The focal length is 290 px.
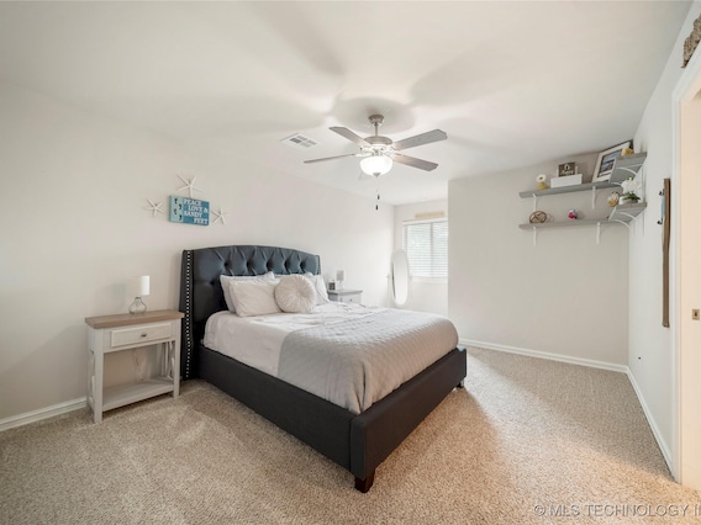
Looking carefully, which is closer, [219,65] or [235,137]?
[219,65]

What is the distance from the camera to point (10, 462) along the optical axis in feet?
5.91

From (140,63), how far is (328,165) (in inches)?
81.3

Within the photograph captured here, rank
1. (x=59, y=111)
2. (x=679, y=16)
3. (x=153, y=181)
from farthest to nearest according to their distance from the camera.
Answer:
(x=153, y=181), (x=59, y=111), (x=679, y=16)

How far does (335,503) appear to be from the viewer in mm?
1462

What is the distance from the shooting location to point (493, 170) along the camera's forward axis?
149 inches

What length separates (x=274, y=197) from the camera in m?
3.87

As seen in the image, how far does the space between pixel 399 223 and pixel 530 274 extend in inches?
112

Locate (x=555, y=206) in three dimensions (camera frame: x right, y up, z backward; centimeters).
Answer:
(251, 68, -342)

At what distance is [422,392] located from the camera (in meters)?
2.02

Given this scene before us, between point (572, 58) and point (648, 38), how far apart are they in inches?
14.0

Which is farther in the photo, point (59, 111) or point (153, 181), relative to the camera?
point (153, 181)

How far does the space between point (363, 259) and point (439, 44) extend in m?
3.84

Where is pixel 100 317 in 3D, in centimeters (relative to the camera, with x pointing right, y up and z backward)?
(-201, -44, -246)

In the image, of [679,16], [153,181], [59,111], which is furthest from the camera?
[153,181]

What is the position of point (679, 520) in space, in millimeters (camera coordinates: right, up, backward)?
(1543, -1210, -1284)

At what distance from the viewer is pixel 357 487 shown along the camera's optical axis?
1546 mm

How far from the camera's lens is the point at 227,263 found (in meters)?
3.29

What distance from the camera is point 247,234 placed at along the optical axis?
3615 millimetres

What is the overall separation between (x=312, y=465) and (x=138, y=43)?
104 inches

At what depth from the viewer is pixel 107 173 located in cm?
259

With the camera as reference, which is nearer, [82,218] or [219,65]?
[219,65]

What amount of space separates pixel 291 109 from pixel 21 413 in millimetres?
2989
